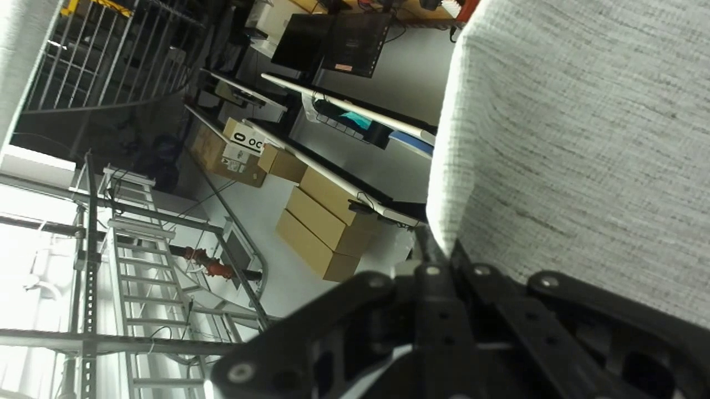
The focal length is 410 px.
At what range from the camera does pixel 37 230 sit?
2754 millimetres

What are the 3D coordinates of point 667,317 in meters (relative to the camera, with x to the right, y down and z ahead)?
(0.079, 0.030, 0.103)

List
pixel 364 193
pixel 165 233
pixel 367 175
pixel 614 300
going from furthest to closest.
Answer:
1. pixel 165 233
2. pixel 367 175
3. pixel 364 193
4. pixel 614 300

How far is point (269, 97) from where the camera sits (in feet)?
10.189

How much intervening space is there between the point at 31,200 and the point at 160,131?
179.9 cm

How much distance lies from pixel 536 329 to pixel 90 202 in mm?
2989

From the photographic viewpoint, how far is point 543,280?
0.120m

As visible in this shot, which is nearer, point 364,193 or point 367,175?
point 364,193

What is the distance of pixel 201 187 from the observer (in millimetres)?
4087

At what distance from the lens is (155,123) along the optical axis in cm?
429.2

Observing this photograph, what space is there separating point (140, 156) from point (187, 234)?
1636 millimetres

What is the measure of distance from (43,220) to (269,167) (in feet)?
5.894

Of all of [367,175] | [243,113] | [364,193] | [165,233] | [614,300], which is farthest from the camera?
[243,113]

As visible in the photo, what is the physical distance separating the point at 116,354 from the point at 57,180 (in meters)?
1.828

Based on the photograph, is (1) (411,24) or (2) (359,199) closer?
(2) (359,199)

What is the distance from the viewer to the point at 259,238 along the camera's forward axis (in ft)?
9.948

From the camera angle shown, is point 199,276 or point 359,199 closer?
point 359,199

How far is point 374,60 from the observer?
191.4 cm

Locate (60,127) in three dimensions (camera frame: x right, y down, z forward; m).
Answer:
(-2.827, -0.699, 3.887)

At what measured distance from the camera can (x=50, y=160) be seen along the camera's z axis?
2750mm

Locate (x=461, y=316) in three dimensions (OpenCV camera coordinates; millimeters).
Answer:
(25, 28, 97)

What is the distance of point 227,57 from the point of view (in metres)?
4.494

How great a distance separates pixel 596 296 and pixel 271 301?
2.694 meters
